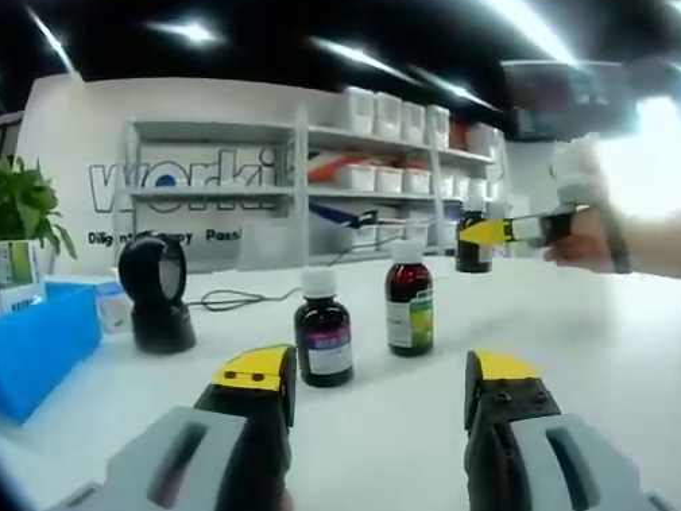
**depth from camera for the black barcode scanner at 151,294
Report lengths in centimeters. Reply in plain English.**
In this image, the depth of the black barcode scanner at 151,294 is roughly 26.5 cm.

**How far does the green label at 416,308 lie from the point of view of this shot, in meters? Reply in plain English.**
From where the picture was taken, the green label at 416,308 is about 0.261 m away.

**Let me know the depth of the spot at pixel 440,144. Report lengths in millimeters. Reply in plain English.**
Relative to the camera, the spot at pixel 440,144 sits at a depth of 2702 mm.

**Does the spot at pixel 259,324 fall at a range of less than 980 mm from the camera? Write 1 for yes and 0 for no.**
1

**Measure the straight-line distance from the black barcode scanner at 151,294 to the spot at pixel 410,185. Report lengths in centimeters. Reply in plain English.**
The estimated distance from the spot at pixel 410,185 to the black barcode scanner at 151,294 is 259.4 cm.

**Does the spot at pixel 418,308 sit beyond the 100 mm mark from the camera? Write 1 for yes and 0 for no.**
1

